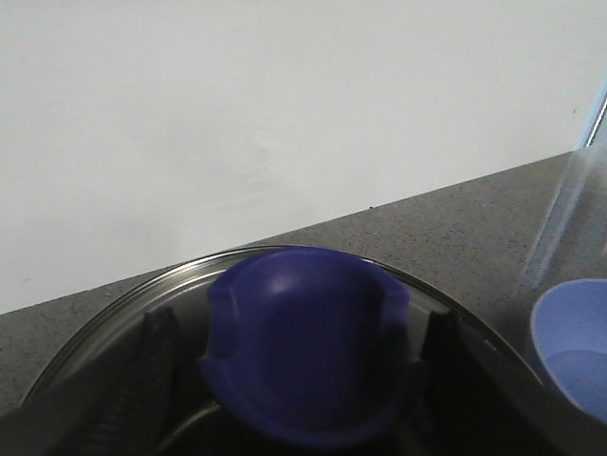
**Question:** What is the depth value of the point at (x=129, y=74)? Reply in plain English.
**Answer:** From the viewpoint of this photo, the point at (x=129, y=74) is 317 millimeters away.

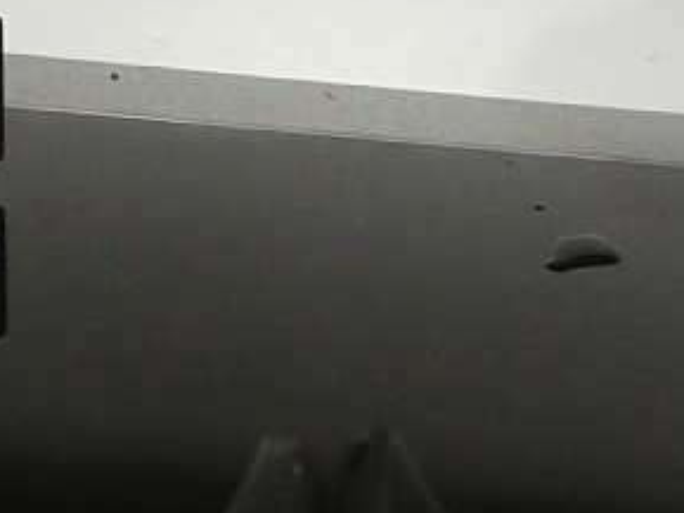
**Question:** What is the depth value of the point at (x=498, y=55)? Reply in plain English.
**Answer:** From the viewpoint of this photo, the point at (x=498, y=55) is 561 millimeters away.

